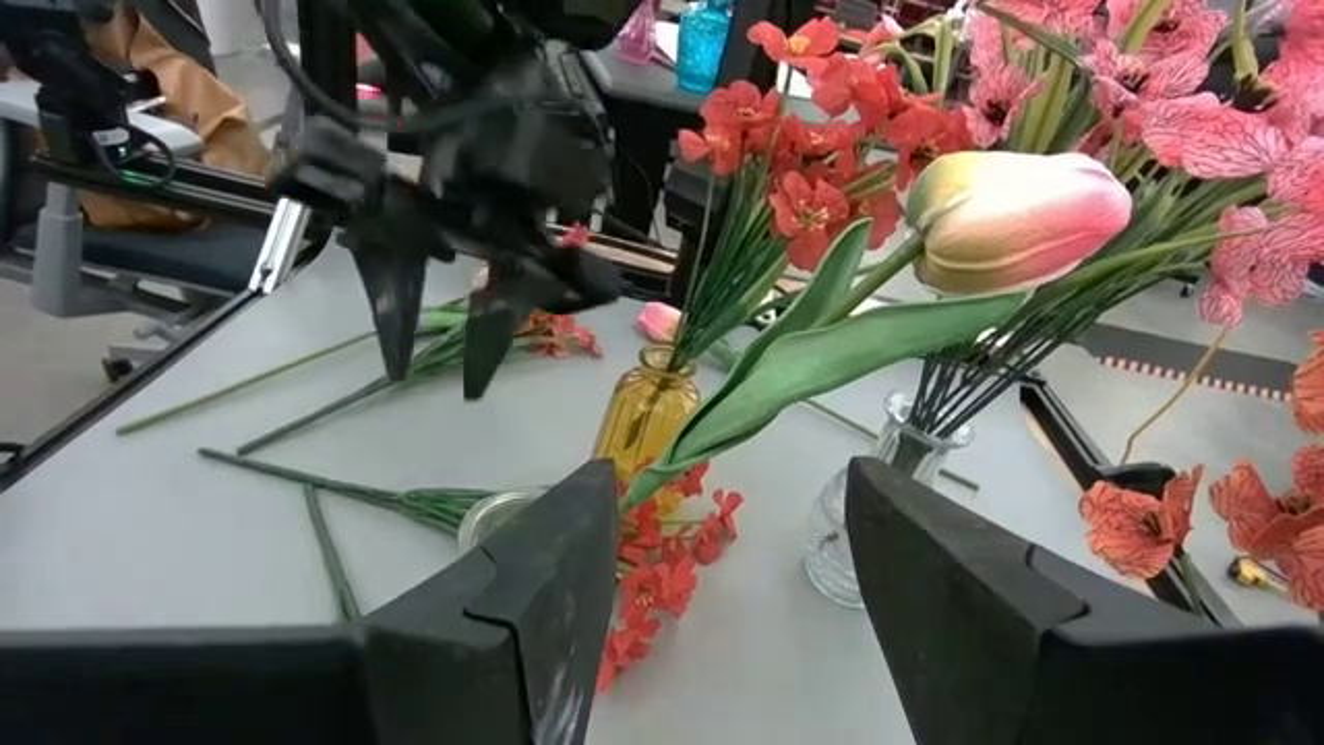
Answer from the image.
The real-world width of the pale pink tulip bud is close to 30 millimeters.
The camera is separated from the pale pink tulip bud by 138 millimeters.
